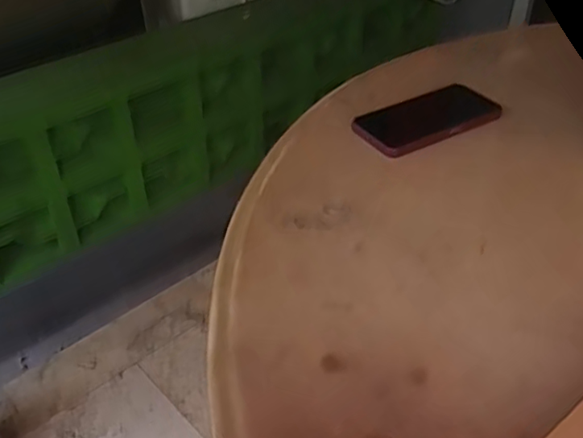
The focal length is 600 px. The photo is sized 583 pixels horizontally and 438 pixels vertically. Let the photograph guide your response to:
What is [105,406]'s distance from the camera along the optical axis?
1271mm

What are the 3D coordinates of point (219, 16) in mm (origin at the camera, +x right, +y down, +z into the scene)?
(-201, -565, 1680)

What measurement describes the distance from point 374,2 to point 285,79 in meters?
0.455

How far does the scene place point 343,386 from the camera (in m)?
0.421

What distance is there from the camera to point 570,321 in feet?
1.520

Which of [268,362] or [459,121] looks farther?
[459,121]

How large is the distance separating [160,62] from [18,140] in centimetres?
43.7

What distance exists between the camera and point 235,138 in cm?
178.4

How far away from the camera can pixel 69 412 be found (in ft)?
4.136

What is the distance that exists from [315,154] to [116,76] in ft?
3.198

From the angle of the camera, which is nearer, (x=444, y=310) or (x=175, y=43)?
(x=444, y=310)

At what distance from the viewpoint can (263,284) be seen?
0.489 meters

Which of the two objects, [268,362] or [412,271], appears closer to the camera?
[268,362]

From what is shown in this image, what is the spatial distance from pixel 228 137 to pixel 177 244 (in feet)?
1.136

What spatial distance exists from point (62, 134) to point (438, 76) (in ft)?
3.013

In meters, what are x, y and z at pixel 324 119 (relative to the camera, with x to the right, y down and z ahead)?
(0.038, -0.115, 0.696)

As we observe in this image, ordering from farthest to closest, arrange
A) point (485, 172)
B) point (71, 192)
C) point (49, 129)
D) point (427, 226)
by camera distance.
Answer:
point (71, 192) → point (49, 129) → point (485, 172) → point (427, 226)

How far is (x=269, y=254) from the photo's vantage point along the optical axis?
516mm

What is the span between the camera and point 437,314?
0.466 meters

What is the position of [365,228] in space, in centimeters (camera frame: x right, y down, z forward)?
(6.7, 0.8, 54.9)

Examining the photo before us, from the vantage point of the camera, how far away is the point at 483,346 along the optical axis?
443 millimetres

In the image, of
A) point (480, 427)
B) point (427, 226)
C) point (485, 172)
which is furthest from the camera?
point (485, 172)

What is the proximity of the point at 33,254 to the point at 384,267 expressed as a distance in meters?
1.215
